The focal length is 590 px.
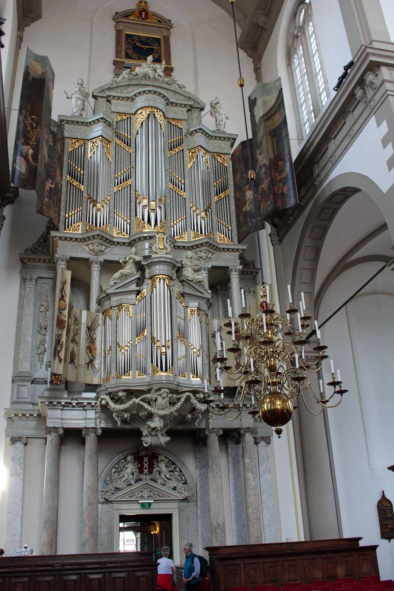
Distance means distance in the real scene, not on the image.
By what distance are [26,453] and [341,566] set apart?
6.16 meters

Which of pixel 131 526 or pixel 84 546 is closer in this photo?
pixel 84 546

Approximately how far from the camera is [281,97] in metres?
13.9

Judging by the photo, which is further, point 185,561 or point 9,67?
point 9,67

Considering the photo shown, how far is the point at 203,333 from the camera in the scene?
11.9m

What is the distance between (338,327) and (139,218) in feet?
21.5

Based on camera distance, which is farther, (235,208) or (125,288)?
(235,208)

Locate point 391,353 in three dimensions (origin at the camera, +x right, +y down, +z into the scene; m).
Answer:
(5.41, 1.62, 16.27)

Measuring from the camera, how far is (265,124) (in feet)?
46.2

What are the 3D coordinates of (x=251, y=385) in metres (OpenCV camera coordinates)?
(0.73, 1.20, 7.82)

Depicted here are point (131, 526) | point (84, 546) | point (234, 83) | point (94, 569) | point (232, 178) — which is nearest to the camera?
point (94, 569)

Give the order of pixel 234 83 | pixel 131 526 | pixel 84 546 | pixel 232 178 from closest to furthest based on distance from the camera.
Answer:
pixel 84 546, pixel 131 526, pixel 232 178, pixel 234 83

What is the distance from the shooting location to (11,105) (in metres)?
14.8

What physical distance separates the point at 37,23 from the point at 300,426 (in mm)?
12982

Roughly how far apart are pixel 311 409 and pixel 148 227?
5.68m

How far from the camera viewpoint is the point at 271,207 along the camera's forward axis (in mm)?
13281

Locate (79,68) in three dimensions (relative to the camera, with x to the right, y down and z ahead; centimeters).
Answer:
(-323, -626, 1617)

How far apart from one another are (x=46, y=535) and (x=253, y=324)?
544 centimetres

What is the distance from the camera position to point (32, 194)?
46.0ft

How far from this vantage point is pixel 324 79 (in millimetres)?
13297

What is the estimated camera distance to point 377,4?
11.1 metres

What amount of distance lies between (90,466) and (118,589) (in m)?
2.86

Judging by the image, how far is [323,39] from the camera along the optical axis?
12977 millimetres
